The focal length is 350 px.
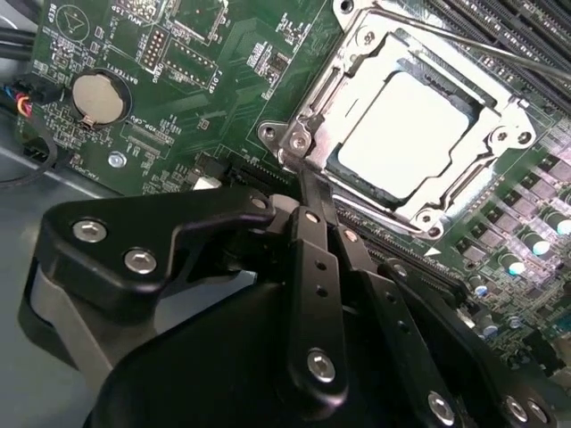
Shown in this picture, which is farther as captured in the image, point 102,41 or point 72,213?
point 102,41

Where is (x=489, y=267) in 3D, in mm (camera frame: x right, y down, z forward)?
(110, 30, 188)

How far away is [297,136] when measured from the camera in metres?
0.148

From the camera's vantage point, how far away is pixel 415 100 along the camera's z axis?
138 millimetres

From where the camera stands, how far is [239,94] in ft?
0.481

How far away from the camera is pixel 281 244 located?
0.112 m

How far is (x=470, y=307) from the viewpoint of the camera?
0.181 m

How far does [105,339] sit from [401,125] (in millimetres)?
127

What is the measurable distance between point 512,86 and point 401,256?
9.0 cm

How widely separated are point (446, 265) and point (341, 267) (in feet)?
0.344

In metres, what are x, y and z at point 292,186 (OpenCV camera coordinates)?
(0.004, -0.012, 0.162)

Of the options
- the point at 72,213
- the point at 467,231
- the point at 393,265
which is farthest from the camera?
the point at 467,231

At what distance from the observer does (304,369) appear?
0.199ft

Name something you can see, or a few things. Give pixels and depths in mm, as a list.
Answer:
- cpu (406, 125): 143 mm
- motherboard (178, 53): 139 mm

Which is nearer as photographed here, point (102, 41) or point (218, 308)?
point (218, 308)

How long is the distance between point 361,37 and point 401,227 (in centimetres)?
8.8

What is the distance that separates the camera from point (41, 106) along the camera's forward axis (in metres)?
0.150

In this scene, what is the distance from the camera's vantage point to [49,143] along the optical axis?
143 millimetres
